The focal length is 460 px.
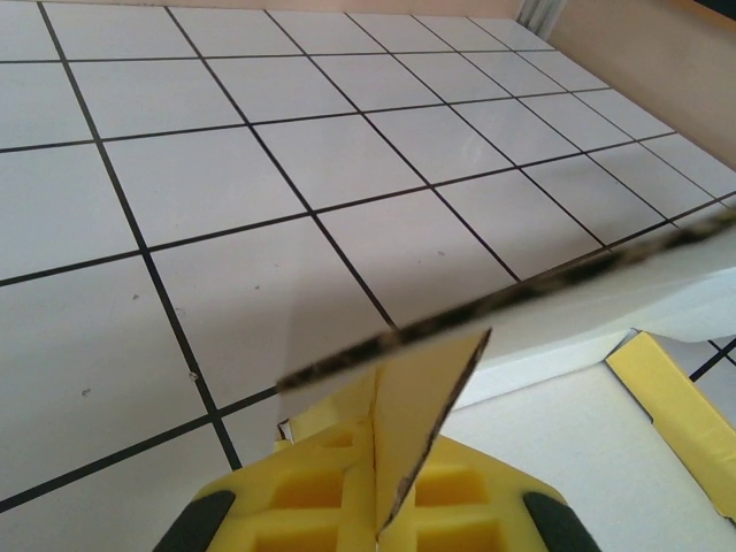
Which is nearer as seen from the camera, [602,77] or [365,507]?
[365,507]

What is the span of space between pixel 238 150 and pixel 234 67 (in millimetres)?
118

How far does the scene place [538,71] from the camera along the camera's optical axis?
556mm

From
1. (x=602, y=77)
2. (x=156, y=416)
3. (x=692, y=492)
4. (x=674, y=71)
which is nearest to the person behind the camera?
(x=156, y=416)

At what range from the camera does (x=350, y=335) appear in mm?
234

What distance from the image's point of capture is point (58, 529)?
0.501ft

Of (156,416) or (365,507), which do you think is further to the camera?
(156,416)

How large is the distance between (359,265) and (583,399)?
143mm

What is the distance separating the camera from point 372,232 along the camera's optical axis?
0.289 m

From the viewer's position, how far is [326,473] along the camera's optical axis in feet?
0.233

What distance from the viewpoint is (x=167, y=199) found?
0.869ft

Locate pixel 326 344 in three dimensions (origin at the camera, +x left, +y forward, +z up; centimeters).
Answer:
(2.0, 22.7, -3.3)

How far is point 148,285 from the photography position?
0.735 feet

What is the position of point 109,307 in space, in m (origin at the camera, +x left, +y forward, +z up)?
(0.120, 0.211, -0.014)

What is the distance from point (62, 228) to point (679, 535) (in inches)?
13.12

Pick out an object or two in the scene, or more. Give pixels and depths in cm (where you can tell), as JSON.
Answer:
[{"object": "worktop", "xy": [230, 173], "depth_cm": 29.4}, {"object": "paper box", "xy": [426, 380]}]

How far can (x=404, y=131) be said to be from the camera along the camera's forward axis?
0.381 metres

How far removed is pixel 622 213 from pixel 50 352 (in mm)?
409
